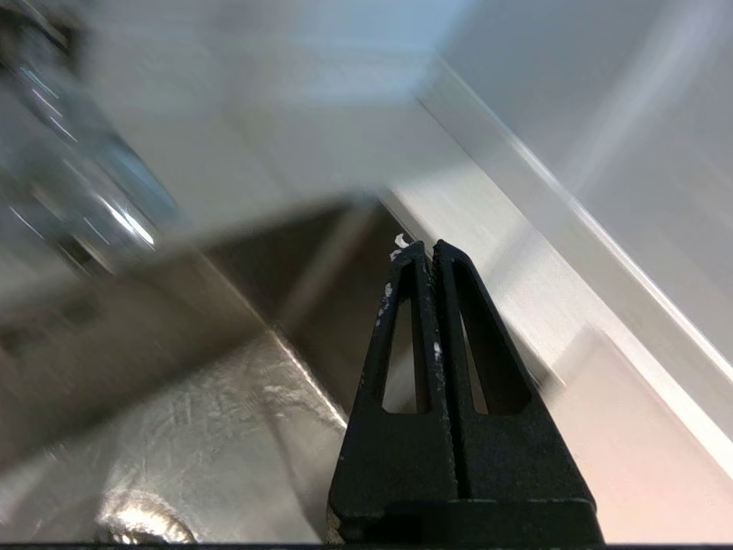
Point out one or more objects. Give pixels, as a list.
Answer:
- faucet (50, 176)

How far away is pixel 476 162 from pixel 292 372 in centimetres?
29.4

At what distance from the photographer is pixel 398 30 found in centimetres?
49.2

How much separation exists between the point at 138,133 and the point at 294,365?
27.6 cm

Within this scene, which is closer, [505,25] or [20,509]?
[20,509]

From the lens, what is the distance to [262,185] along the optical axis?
386mm

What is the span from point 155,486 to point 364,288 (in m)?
0.234

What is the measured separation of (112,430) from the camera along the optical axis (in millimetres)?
397

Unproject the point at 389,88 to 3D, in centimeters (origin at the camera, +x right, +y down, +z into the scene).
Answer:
(2.5, -20.4, 54.9)

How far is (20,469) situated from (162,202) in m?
0.205

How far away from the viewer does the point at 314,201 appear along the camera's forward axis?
40.9 centimetres

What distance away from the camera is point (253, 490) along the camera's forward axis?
1.433 feet

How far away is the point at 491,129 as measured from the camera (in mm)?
514

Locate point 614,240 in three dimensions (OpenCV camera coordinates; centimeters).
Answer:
(24.3, -3.4, 48.3)

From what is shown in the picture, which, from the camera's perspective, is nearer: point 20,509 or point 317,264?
point 20,509

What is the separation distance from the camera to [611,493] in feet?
1.227

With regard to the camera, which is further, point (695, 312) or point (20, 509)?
point (695, 312)

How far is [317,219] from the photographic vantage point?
0.416 m
